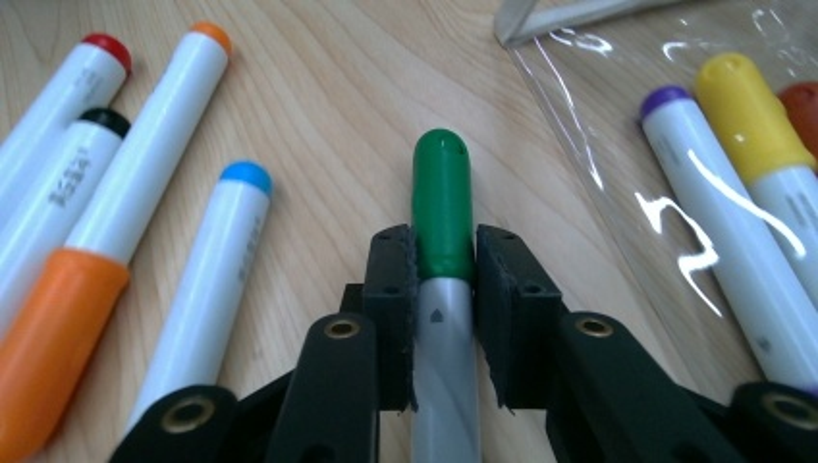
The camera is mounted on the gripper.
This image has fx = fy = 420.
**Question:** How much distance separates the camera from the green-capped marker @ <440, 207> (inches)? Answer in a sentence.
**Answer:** The range from the camera to the green-capped marker @ <440, 207> is 3.7 in.

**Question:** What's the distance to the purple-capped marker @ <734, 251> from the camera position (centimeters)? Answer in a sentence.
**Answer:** The purple-capped marker @ <734, 251> has a depth from the camera of 10.9 cm.

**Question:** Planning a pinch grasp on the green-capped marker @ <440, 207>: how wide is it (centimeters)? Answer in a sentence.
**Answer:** The green-capped marker @ <440, 207> is roughly 1.4 cm across.

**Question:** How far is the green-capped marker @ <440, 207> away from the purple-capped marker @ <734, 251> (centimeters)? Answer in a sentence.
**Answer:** Between the green-capped marker @ <440, 207> and the purple-capped marker @ <734, 251>, the distance is 8.0 cm.

